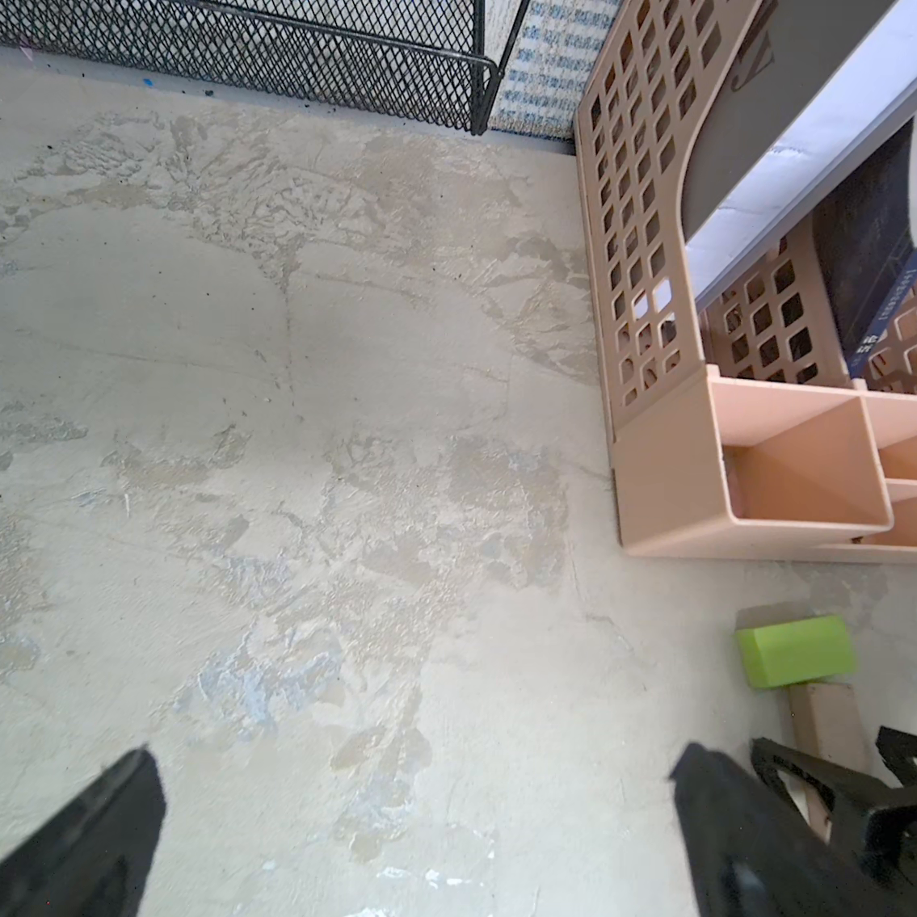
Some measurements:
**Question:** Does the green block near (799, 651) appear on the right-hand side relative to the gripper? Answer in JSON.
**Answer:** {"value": true}

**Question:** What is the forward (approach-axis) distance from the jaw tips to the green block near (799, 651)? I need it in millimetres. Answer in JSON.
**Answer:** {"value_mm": 165}

